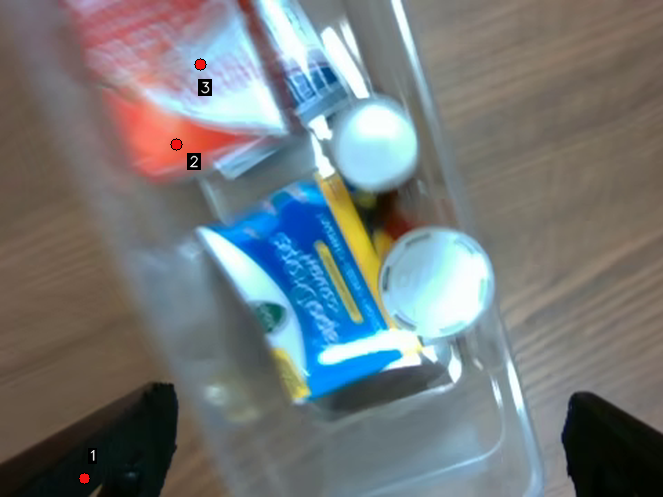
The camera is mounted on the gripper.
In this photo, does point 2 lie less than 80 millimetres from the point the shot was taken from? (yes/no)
no
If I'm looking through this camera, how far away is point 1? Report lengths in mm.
69 millimetres
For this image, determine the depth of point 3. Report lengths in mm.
180 millimetres
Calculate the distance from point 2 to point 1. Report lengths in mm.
145 millimetres
